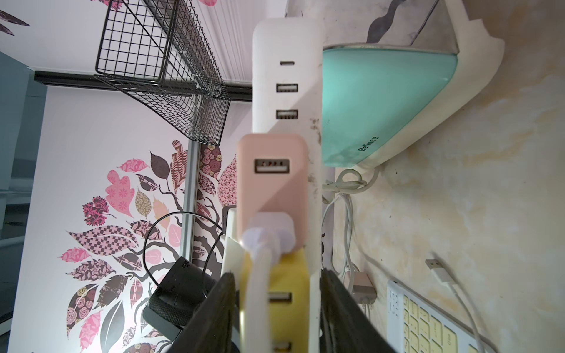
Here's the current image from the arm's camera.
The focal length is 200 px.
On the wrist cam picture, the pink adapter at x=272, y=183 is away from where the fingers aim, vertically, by 5 cm up.
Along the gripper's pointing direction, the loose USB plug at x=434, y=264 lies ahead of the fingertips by 10 cm.
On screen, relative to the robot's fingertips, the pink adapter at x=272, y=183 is higher.
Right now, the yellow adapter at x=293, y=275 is 3 cm from the gripper tips.
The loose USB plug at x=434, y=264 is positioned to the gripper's right.
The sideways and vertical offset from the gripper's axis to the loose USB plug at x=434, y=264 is 18 cm right and 11 cm down.
